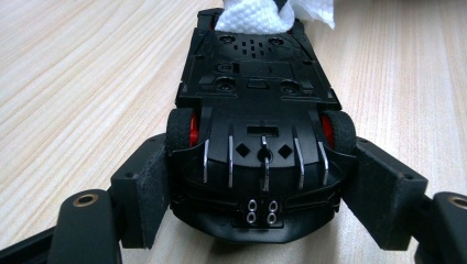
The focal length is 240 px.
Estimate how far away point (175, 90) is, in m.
0.157
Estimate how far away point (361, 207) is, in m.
0.077
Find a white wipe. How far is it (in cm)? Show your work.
Position in the image: (250, 17)
Edges: (219, 17), (333, 17)
Size in the image = 333 - 219 = 114 px
Actual size: about 6.5 cm
Depth = focal length * actual size / size in the image = 240 * 6.5 / 114 = 13.7 cm
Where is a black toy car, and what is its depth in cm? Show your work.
Position in the image: (260, 143)
Edges: (170, 116), (353, 145)
Size in the image = sqrt((353 - 170)^2 + (145 - 116)^2) = 185 px
Actual size: about 6.1 cm
Depth = focal length * actual size / size in the image = 240 * 6.1 / 185 = 7.9 cm
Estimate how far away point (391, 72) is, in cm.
15.7
